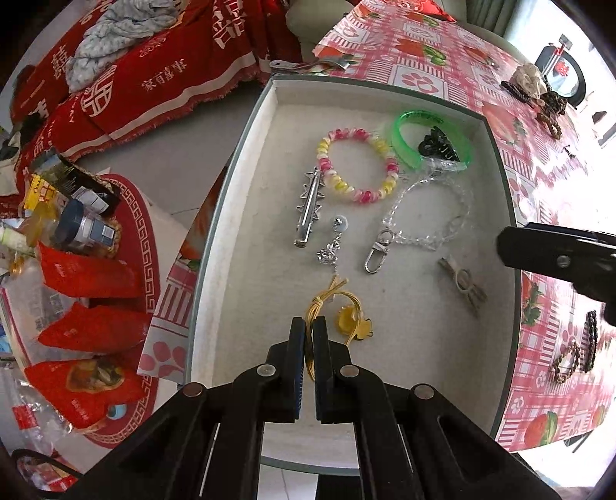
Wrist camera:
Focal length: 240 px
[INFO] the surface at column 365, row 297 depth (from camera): 15.1 centimetres
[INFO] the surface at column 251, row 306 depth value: 15.5 centimetres
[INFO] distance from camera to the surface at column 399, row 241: 15.7 centimetres
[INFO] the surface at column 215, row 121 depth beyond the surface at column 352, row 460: 74.3 centimetres
